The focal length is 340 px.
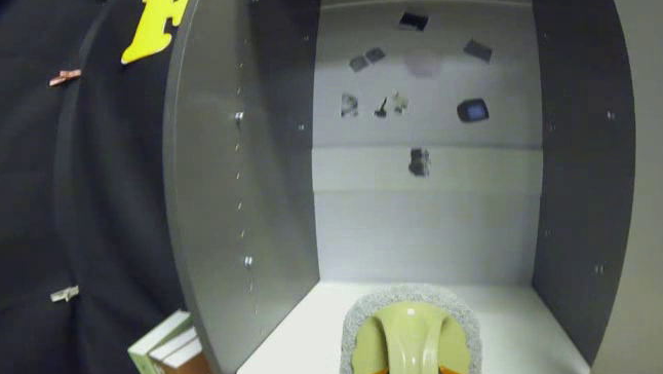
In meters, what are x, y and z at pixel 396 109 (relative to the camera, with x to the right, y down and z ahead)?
(0.093, -0.137, 0.496)

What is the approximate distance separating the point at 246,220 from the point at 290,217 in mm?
117

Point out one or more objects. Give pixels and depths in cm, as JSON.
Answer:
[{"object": "cabinet shelf", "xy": [305, 353], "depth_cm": 32.4}]

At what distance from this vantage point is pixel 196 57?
262 mm

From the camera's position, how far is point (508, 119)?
1.447ft

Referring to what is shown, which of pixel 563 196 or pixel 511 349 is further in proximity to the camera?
pixel 563 196

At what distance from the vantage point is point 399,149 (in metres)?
0.498

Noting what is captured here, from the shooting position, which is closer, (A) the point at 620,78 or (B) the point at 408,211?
(A) the point at 620,78

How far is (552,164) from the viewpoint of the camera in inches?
15.05

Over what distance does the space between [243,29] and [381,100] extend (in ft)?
0.835

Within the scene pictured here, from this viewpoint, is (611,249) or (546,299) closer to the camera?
(611,249)

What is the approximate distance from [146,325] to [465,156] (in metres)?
0.944

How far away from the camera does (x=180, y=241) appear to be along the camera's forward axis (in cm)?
25.7

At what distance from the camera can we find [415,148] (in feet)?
1.610

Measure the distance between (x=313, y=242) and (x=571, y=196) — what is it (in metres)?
0.393

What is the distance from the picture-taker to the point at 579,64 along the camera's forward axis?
271 millimetres

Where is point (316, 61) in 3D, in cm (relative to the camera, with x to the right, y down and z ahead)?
(-3.6, -23.9, 52.8)

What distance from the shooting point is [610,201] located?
22.2 centimetres
